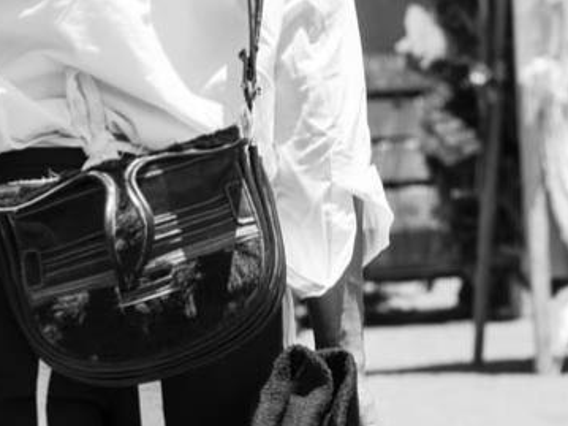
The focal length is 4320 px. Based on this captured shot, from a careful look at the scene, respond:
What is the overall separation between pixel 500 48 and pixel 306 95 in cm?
1109

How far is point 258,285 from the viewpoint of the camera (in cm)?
523

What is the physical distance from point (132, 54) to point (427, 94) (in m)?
12.3

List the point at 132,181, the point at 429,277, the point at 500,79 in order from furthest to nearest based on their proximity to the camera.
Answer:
the point at 429,277 → the point at 500,79 → the point at 132,181

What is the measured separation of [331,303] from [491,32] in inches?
441

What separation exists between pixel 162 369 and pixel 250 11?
1.46ft

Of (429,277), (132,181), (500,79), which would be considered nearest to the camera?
(132,181)

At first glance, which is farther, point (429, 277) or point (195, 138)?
point (429, 277)

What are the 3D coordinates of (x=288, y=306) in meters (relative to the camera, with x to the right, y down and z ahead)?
(0.01, 0.12, 5.52)

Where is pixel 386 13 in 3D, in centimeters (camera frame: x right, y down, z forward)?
(46, -90, 1938)

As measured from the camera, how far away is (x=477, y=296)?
54.9 feet

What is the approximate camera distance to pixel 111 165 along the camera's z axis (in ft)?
16.9

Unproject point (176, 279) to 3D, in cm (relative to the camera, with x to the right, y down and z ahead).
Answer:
(-13, 8, 519)

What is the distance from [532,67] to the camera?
16.0 m

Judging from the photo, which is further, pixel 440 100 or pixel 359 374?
pixel 440 100

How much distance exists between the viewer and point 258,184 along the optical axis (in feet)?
17.4

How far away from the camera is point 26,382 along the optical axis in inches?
207

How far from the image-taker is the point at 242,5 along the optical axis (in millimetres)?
5300

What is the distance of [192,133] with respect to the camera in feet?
17.3

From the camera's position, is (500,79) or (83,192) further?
(500,79)

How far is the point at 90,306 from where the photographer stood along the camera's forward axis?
203 inches

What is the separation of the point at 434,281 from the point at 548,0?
6368 millimetres

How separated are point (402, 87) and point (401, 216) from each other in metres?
0.57
